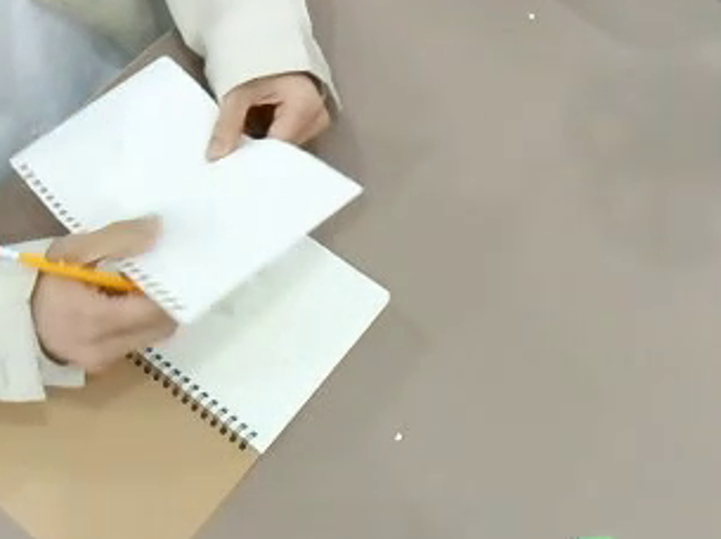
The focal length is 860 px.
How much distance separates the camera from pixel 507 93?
26.22 inches

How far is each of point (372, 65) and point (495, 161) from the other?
0.407 feet

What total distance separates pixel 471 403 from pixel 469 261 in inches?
4.05

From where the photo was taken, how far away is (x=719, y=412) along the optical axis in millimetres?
582

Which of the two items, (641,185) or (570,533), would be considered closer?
(570,533)

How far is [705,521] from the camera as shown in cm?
55.1

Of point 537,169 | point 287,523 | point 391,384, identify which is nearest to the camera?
point 287,523

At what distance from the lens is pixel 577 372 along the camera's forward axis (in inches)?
23.01

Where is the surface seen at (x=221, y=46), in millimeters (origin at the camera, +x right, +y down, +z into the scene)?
(-96, -160, 588)

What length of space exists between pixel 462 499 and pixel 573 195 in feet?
0.803

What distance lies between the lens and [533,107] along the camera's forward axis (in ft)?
2.175

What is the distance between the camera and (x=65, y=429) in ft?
1.768

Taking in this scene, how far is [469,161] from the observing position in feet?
2.096

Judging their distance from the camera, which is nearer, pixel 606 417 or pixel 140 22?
pixel 606 417

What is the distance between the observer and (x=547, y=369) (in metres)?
0.583

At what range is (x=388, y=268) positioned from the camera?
1.973ft

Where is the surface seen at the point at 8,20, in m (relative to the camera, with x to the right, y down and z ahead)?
(-0.246, -0.182, 0.556)

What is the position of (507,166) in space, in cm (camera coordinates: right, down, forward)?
(11.2, -7.8, 64.0)

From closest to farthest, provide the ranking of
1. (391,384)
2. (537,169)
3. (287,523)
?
(287,523), (391,384), (537,169)

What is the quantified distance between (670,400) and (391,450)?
206mm

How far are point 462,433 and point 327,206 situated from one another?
0.572ft

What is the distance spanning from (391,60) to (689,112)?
0.253 m
